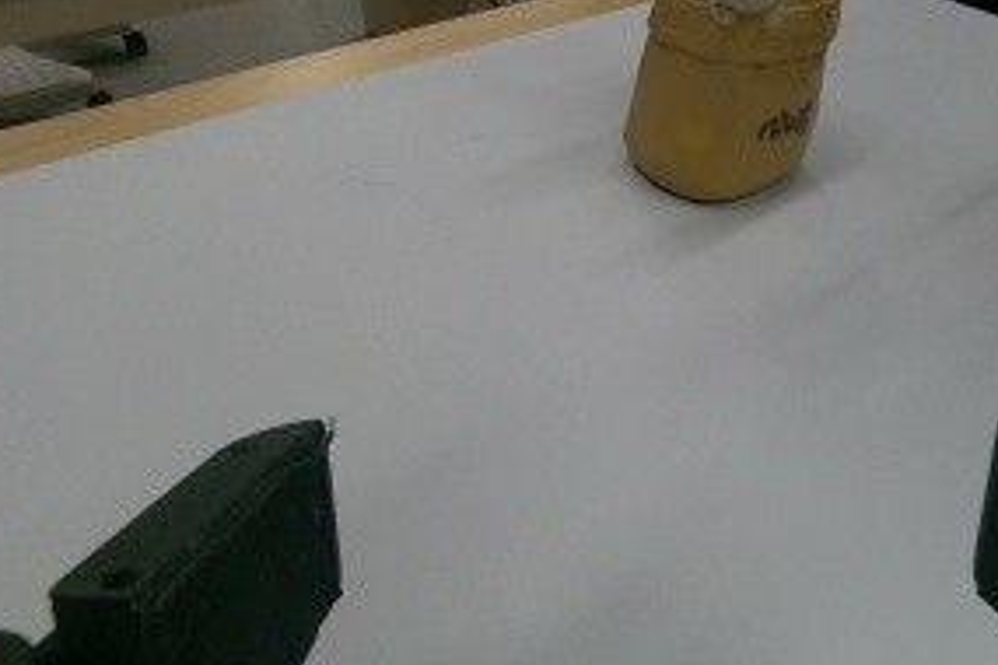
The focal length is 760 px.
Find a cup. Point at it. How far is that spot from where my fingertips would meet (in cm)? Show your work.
Where the fingertips would meet: at (644, 462), depth ~ 11.4 cm
Cup: at (730, 113), depth ~ 29.9 cm
Ahead = object depth - fingertip depth = 29.9 - 11.4 = 18.5 cm
Right of the fingertips ~ 5.0 cm
Down from the fingertips ~ -12.6 cm
Straight-line distance = sqrt(ahead**2 + right**2 + down**2) = sqrt(18.5**2 + 5.0**2 + (-12.6)**2) = 22.9 cm
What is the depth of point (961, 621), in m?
0.194
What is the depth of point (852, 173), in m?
0.354
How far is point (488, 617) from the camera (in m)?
0.190
